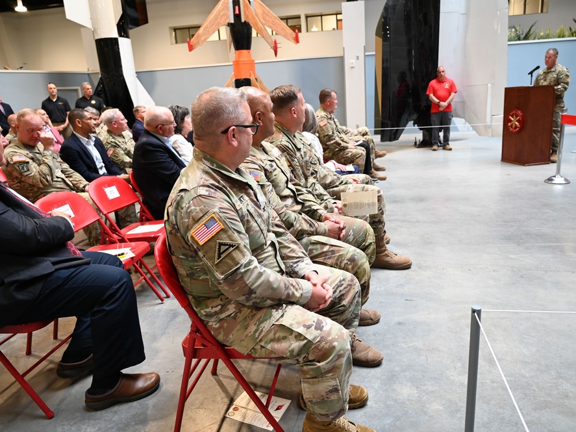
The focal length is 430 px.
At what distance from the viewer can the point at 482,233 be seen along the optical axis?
398 centimetres

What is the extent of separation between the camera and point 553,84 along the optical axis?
22.9 ft

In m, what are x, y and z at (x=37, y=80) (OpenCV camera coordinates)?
(-6.43, -3.48, 11.17)

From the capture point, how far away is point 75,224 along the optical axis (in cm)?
282

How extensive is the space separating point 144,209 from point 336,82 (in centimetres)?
834

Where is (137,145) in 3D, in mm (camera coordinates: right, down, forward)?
(-1202, -565, 3445)

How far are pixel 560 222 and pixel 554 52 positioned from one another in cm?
440

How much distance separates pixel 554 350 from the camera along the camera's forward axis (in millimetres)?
2114

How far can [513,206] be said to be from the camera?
15.4 feet

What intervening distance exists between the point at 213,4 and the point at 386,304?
15.7 m

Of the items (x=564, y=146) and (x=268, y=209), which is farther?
(x=564, y=146)

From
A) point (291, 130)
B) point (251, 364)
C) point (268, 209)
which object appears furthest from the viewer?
point (291, 130)

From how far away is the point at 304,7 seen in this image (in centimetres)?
1557

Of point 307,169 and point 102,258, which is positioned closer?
point 102,258

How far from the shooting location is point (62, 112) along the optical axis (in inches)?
377

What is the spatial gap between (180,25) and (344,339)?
56.1 ft

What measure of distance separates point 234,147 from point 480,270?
240cm

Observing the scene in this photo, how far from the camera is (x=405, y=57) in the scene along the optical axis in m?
9.13

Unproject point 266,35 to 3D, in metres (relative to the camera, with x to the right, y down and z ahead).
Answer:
(-0.44, -3.73, 8.82)

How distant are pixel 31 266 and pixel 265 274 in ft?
3.51

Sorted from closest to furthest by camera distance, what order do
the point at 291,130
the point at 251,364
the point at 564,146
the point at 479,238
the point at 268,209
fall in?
the point at 268,209, the point at 251,364, the point at 291,130, the point at 479,238, the point at 564,146

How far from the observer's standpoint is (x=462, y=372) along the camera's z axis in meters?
2.09

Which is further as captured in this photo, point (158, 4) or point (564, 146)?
point (158, 4)
